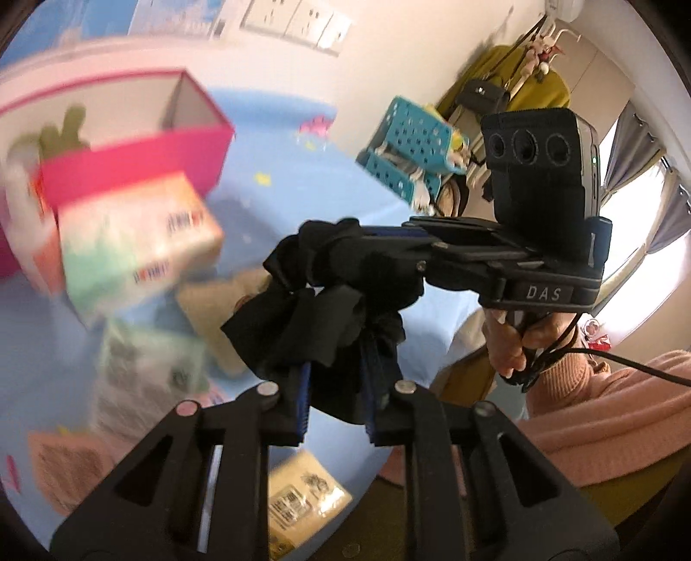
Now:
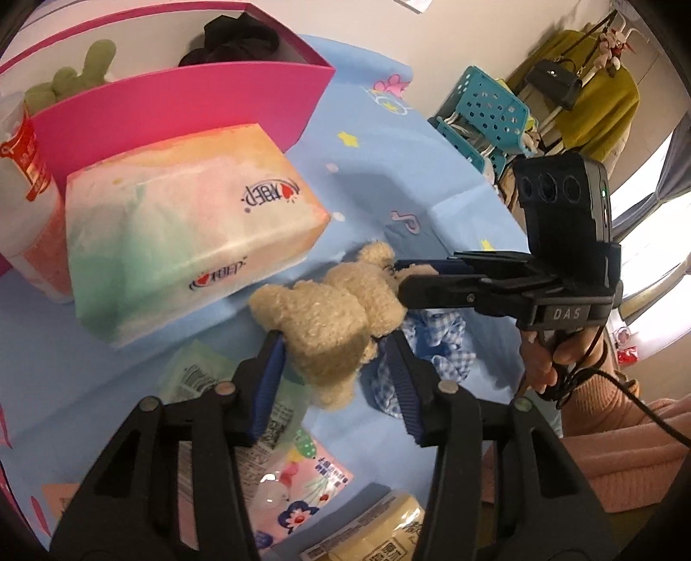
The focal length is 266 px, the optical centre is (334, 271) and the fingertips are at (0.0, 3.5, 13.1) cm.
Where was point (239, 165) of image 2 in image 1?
[165, 201]
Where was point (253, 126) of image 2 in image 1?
[179, 175]
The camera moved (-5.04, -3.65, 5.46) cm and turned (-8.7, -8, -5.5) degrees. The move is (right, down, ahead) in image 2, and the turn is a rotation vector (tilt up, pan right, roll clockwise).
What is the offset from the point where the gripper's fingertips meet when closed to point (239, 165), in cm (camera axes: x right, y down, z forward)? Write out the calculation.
Same point in image 1: (165, 201)
Lens distortion: too large to triangulate
Depth ≈ 11.7 cm
Right of the camera ≈ -4.6 cm
Down from the camera ≈ -5.2 cm
From the fingertips = (right, down, depth) - fingertips = (-4.6, -5.2, 11.7) - (0.0, 3.5, 13.1) = (-4.6, -8.7, -1.4) cm
Between the fingers? no
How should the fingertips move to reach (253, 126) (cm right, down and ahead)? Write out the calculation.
Same point in image 1: (179, 175)
Lens distortion: too large to triangulate
Depth ≈ 14.1 cm
Right of the camera ≈ -5.0 cm
Down from the camera ≈ -9.0 cm
From the fingertips = (right, down, depth) - fingertips = (-5.0, -9.0, 14.1) - (0.0, 3.5, 13.1) = (-5.0, -12.5, 1.0) cm
Between the fingers? no
